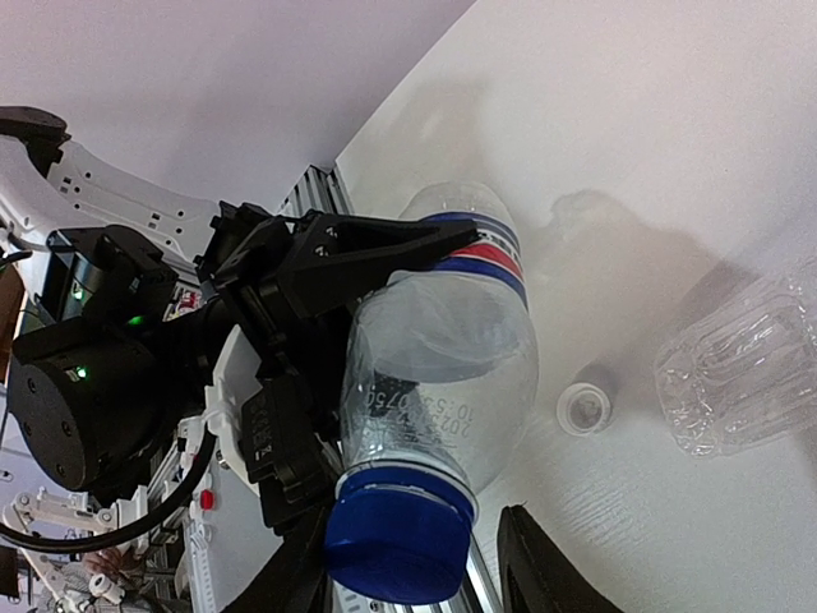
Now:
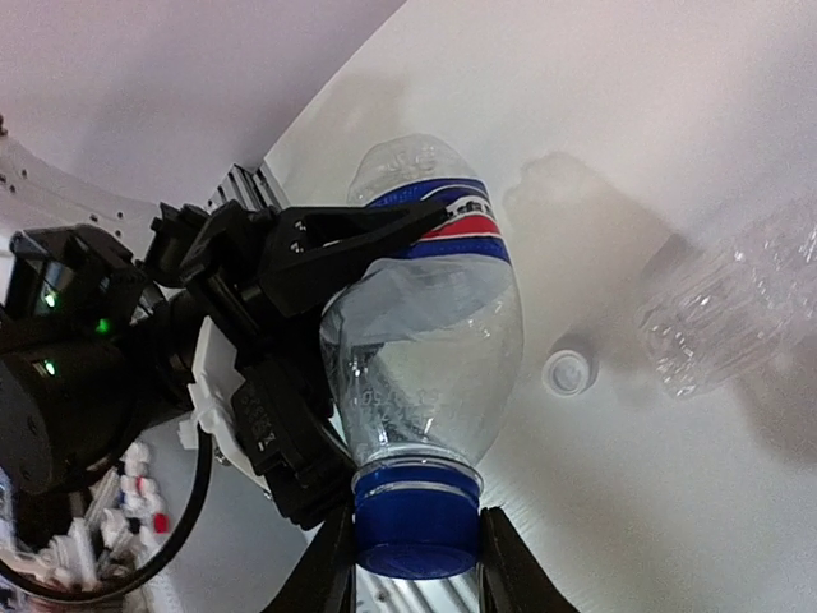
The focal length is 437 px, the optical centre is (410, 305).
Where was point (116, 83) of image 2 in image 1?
[192, 89]
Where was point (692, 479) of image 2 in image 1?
[698, 548]
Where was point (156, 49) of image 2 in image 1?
[228, 57]
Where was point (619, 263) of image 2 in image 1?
[655, 292]
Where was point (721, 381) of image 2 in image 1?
[753, 442]
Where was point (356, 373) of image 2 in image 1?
moved
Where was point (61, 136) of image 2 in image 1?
[142, 136]
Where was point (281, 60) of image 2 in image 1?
[353, 67]
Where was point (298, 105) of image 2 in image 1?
[372, 110]
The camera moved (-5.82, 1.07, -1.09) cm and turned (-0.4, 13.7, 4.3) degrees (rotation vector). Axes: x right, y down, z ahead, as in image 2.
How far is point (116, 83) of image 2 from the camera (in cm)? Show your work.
In image 1: (192, 89)
Lens distortion: too large to triangulate
Depth by eye ≈ 43.9 cm
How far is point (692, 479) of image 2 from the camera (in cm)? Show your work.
In image 1: (698, 548)
Lens distortion: too large to triangulate
Depth by eye ≈ 22.1 cm
